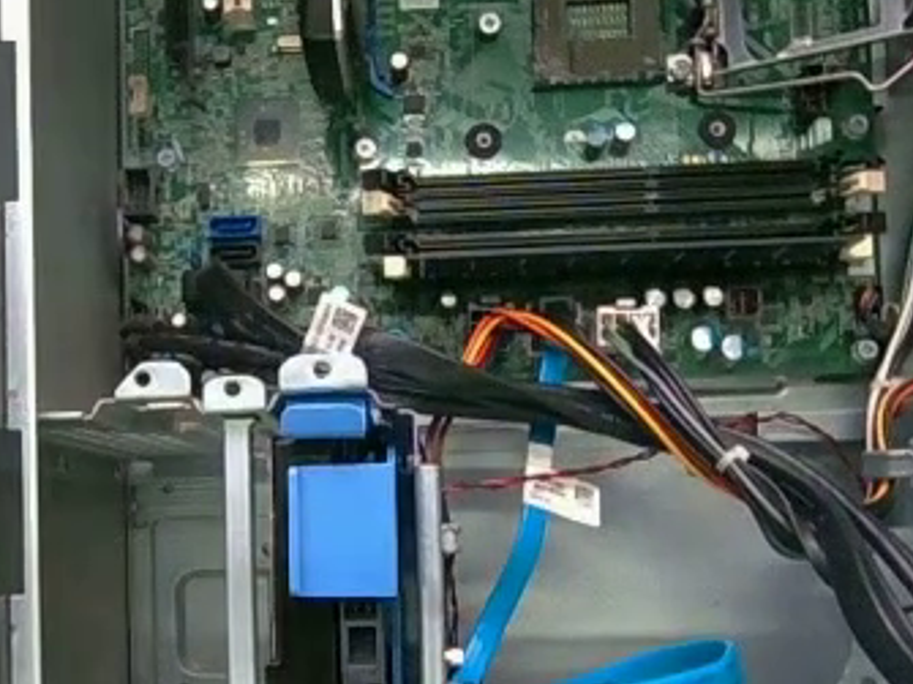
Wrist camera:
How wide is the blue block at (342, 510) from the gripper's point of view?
2.1 cm
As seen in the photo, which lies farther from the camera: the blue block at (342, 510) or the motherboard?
The motherboard
